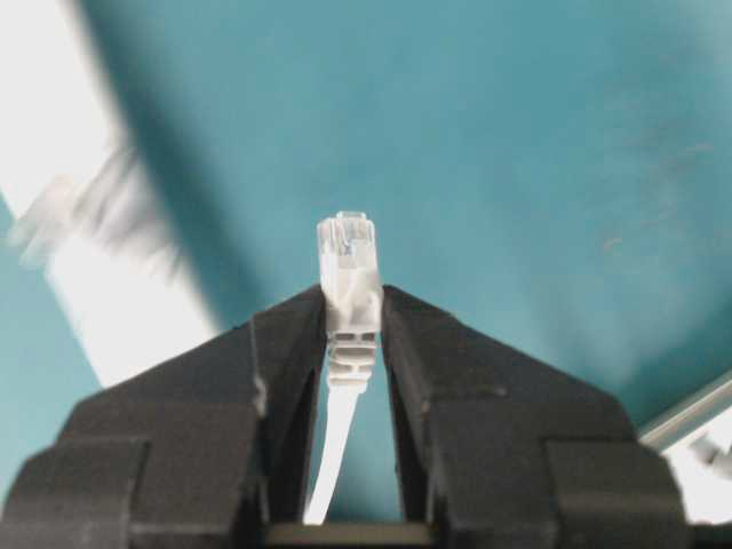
measured depth of the spot at pixel (x=726, y=214)	29.0 cm
point-to-point distance the spot at pixel (x=237, y=435)–the spot at pixel (x=726, y=214)	26.8 cm
the spot at pixel (x=553, y=299) → the spot at pixel (x=307, y=220) length	10.1 cm
depth of the spot at pixel (x=237, y=435)	7.7 cm
d_depth(the spot at pixel (x=553, y=299), the spot at pixel (x=344, y=284))	14.0 cm
3D dist the spot at pixel (x=344, y=284) to the spot at pixel (x=150, y=469)	8.2 cm
closest between the spot at pixel (x=150, y=469) and the spot at pixel (x=307, y=220)	The spot at pixel (x=150, y=469)
